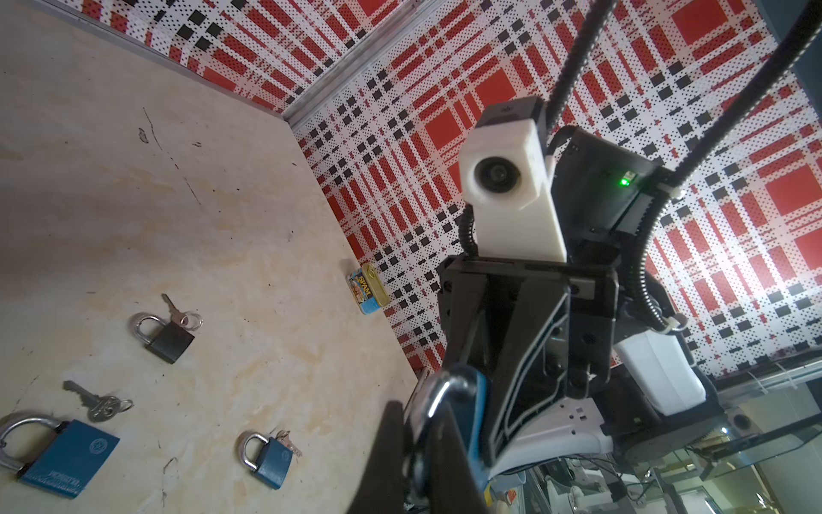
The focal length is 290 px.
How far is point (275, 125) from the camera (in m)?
0.681
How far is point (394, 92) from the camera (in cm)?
72.9
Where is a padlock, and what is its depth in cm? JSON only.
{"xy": [172, 339], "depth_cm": 29.6}
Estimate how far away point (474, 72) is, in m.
0.676
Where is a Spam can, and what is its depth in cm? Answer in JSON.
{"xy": [364, 281], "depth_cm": 63.5}
